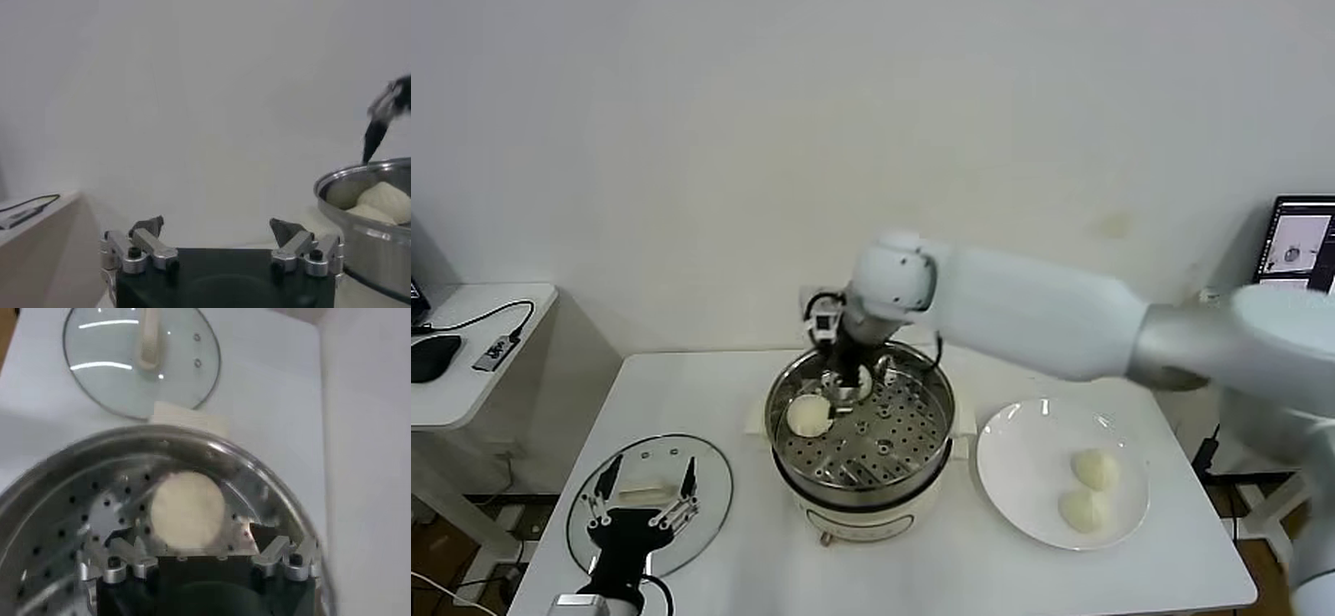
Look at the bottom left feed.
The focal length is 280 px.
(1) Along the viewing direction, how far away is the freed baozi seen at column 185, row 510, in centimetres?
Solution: 27.1cm.
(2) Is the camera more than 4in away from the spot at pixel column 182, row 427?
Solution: Yes.
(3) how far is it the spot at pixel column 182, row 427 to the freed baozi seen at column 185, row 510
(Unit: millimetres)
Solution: 83mm.
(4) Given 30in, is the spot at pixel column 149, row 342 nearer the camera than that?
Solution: Yes.
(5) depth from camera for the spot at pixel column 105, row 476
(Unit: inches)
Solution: 10.6in.
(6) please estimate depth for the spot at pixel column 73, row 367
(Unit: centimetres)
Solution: 44.7cm.
